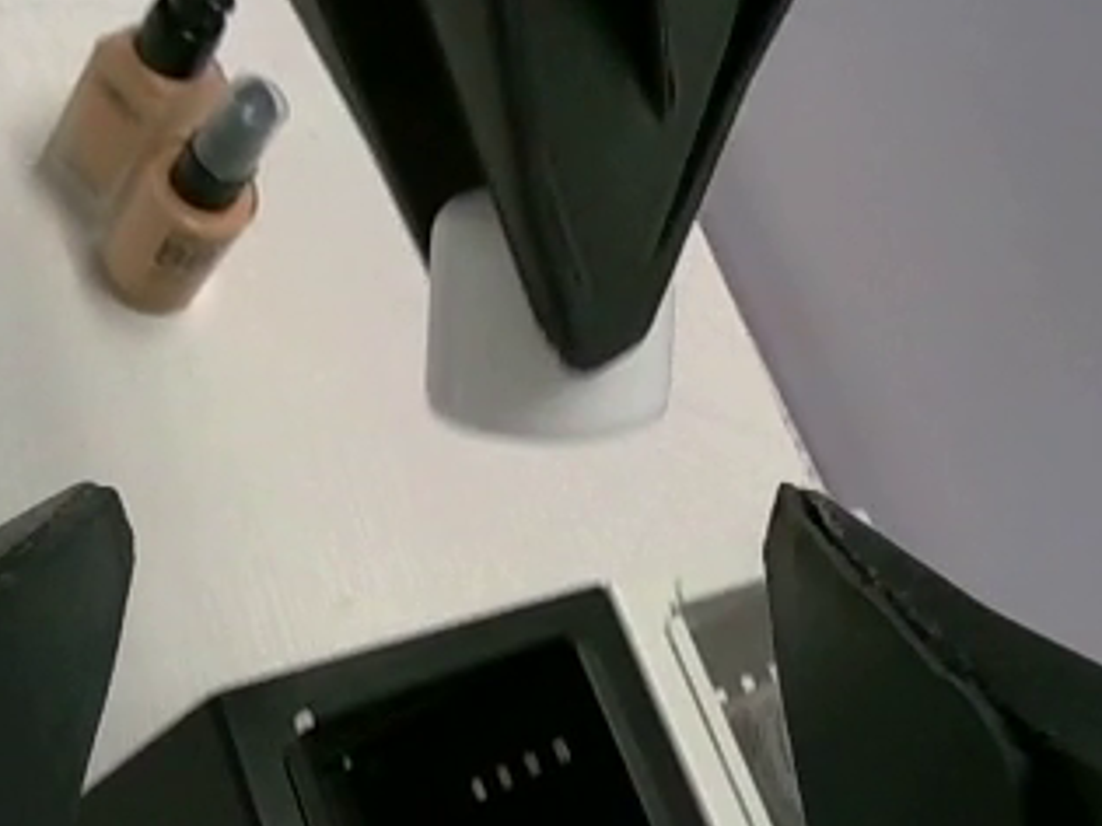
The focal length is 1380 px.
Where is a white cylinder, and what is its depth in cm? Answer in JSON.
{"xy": [495, 376], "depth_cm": 18.9}
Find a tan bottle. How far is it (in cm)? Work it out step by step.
Position in the image: (176, 218)
Edges: (164, 167), (245, 228)
Size in the image = sqrt((245 - 164)^2 + (228 - 167)^2) = 101 px
True size ≈ 3.1 cm
Distance = focal length * true size / size in the image = 1380 * 3.1 / 101 = 42.4 cm
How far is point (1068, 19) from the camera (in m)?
0.523
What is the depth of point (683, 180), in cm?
17.9
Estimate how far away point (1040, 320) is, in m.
0.541
